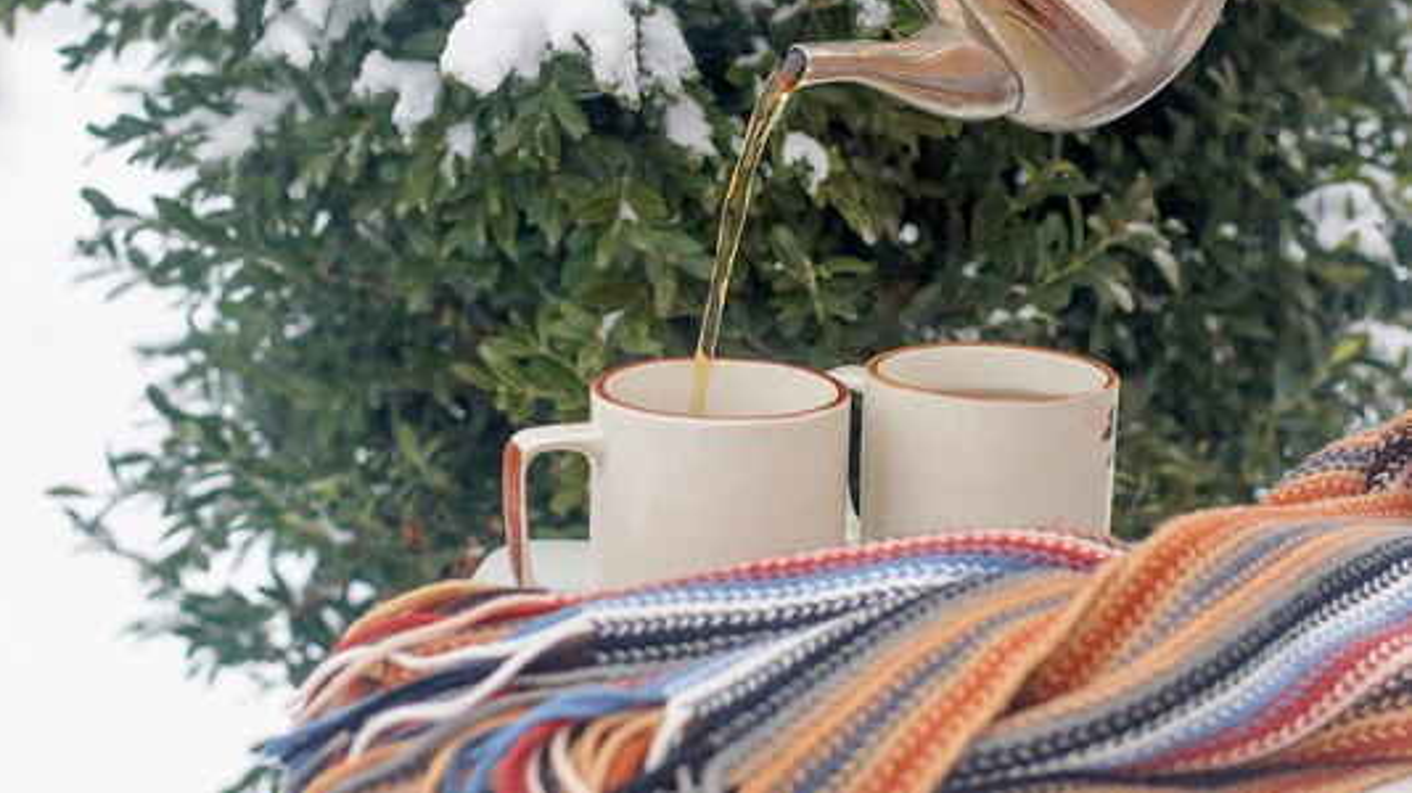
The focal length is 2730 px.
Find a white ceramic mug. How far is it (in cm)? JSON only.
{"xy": [696, 469], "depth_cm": 87.6}
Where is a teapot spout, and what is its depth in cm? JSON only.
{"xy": [913, 72], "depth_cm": 93.0}
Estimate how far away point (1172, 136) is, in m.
1.236
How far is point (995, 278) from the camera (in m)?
1.151
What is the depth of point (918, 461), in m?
0.913
